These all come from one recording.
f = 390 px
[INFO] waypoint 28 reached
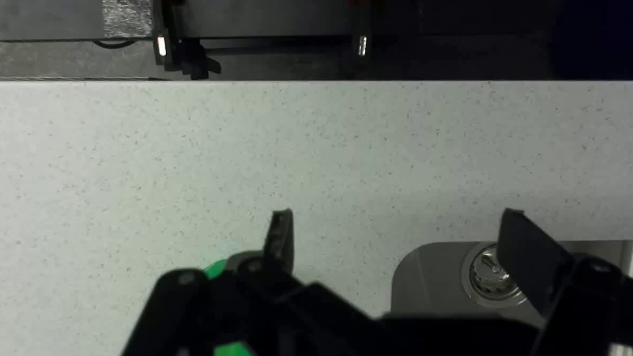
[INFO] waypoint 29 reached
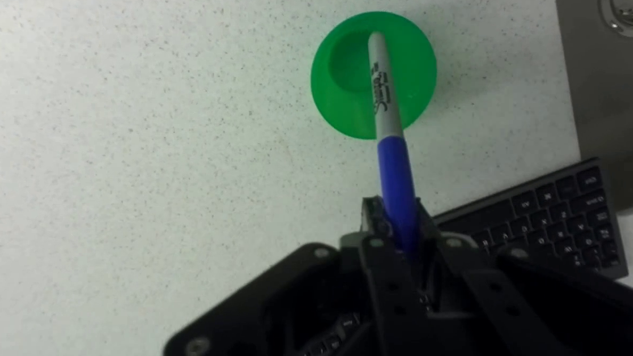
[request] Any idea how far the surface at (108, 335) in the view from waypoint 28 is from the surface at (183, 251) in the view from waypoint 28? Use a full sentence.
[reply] The distance of the surface at (108, 335) in the view from waypoint 28 from the surface at (183, 251) in the view from waypoint 28 is about 0.116 meters.
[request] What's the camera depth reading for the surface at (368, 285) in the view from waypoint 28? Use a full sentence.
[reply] Looking through the camera, the surface at (368, 285) in the view from waypoint 28 is about 0.382 meters away.
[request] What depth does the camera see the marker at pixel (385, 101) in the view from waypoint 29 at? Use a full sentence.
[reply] In camera coordinates, the marker at pixel (385, 101) in the view from waypoint 29 has a depth of 0.186 meters.
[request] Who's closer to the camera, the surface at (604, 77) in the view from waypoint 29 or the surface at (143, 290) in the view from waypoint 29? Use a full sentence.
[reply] Of the surface at (143, 290) in the view from waypoint 29 and the surface at (604, 77) in the view from waypoint 29, the one nearer the lens is the surface at (604, 77) in the view from waypoint 29.
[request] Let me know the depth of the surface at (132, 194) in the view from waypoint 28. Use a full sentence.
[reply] The image puts the surface at (132, 194) in the view from waypoint 28 at a depth of 0.359 meters.
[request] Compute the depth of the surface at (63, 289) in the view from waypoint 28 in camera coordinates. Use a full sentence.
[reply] Looking through the camera, the surface at (63, 289) in the view from waypoint 28 is about 0.375 meters away.
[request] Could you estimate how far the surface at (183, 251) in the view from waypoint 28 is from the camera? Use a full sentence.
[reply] The distance between the camera and the surface at (183, 251) in the view from waypoint 28 comes out to 0.371 meters.
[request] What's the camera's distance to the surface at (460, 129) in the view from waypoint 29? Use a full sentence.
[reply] The range from the camera to the surface at (460, 129) in the view from waypoint 29 is 0.339 meters.
